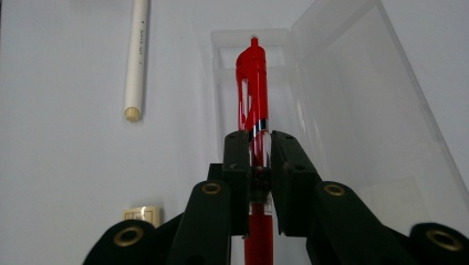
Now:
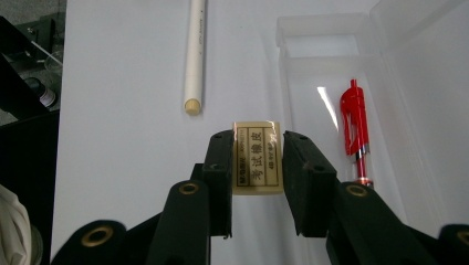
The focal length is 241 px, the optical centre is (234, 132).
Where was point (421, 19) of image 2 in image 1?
[323, 40]
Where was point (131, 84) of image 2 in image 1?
[73, 92]
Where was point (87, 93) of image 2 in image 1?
[27, 101]
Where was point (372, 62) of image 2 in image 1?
[294, 72]
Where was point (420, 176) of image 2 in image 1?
[326, 169]
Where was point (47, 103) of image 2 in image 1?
out of view
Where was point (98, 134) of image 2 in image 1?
[40, 141]
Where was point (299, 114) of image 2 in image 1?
[230, 119]
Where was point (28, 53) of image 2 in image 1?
out of view
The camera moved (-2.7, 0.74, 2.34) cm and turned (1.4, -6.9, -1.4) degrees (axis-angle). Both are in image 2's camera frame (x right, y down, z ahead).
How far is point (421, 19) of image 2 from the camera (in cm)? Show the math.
In image 1: (323, 40)
Lens distortion: small
Without the rotation = (323, 40) rotated by (-1.4, 6.9, 1.4) degrees = (359, 45)
Disparity in x = 359 − 421 = -62 px
Pixels from centre = 359 − 234 = 125 px
Depth = (focal length × move right − pixels from centre × move ahead) / disparity = (241 × (-2.7) − 125 × 2.34) / (-62) = (-650.7 − 292.5) / (-62) = -943.2 / (-62) = 15.2 cm
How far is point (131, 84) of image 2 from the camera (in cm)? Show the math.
In image 1: (73, 92)
Lens distortion: small
Without the rotation = (73, 92) rotated by (-1.4, 6.9, 1.4) degrees = (113, 97)
Disparity in x = 113 − 131 = -18 px
Pixels from centre = 113 − 234 = -121 px
Depth = (focal length × move right − pixels from centre × move ahead) / disparity = (241 × (-2.7) − (-121) × 2.34) / (-18) = (-650.7 − (-283.14)) / (-18) = -367.56 / (-18) = 20.4 cm
